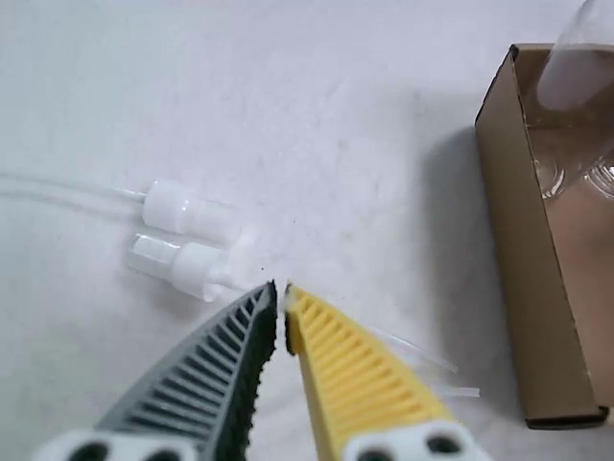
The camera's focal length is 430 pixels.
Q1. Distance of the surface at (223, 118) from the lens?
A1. About 11.6 in

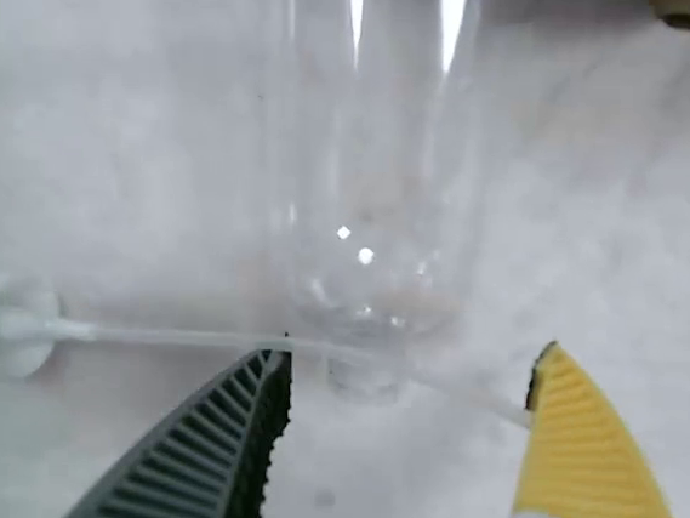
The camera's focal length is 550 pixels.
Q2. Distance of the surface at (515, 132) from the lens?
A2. About 5.1 in

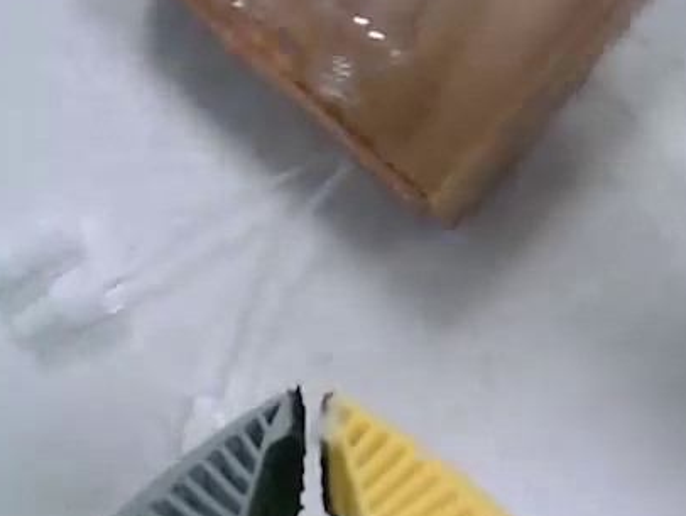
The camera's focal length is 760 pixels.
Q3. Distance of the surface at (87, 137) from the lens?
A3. About 12.7 in

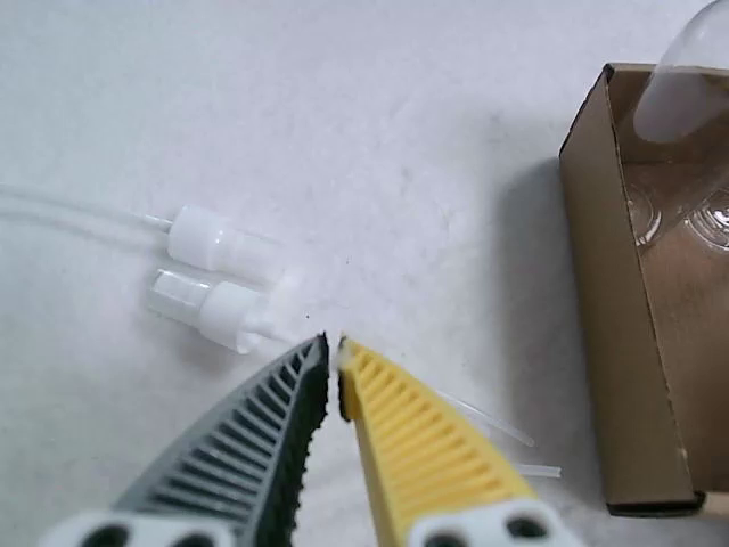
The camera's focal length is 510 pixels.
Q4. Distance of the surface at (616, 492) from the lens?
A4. About 7.9 in

